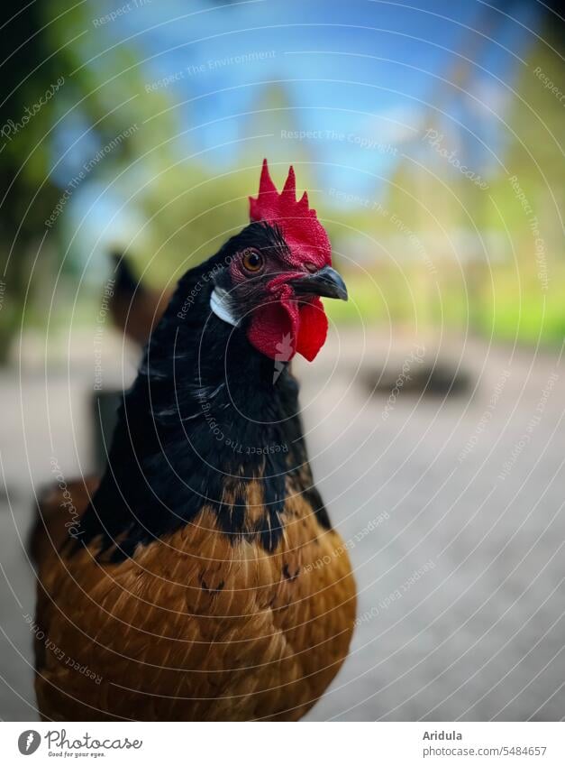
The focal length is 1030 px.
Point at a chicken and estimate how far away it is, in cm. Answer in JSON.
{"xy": [210, 508], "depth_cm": 46.7}
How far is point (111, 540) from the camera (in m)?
0.482
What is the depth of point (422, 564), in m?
0.604
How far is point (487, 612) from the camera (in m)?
0.589
